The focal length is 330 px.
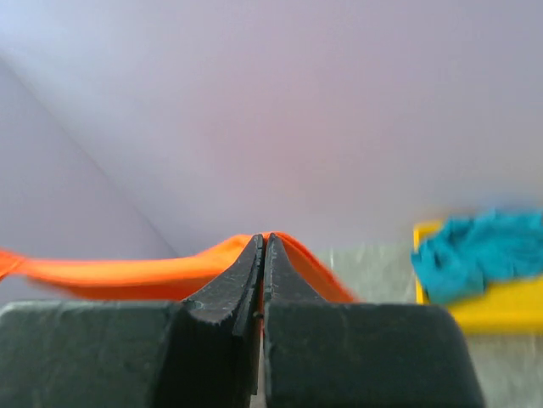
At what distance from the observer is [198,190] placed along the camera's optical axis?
3.098 feet

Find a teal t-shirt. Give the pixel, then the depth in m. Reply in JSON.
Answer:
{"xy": [476, 252], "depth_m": 0.687}

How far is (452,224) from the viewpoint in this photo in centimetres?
72.9

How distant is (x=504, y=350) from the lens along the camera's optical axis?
0.567m

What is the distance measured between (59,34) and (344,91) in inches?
24.96

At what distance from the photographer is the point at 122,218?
104.7 cm

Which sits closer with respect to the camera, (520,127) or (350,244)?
(520,127)

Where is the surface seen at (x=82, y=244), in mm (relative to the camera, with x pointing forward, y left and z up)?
(924, 545, -117)

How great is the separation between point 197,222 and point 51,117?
1.605ft

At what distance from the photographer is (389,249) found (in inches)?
32.94

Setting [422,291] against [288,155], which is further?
[288,155]

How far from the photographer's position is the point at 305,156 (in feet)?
2.521

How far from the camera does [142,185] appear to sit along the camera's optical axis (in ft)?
3.277

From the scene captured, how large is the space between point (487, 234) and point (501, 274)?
0.292 ft

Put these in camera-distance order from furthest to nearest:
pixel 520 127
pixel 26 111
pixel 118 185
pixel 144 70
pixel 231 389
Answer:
1. pixel 118 185
2. pixel 26 111
3. pixel 144 70
4. pixel 520 127
5. pixel 231 389

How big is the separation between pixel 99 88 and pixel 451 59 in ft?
2.502

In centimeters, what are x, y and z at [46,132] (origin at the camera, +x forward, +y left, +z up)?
(88.3, 62.0, 18.8)

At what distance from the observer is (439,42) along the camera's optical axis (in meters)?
0.545
